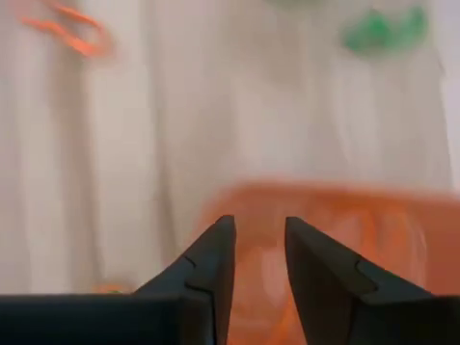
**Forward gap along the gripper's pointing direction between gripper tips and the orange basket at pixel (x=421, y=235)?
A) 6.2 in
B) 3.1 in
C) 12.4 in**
B

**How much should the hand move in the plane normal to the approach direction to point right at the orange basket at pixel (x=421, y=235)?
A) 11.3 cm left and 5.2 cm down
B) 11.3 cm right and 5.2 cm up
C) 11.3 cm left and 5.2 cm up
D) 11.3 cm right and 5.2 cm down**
D

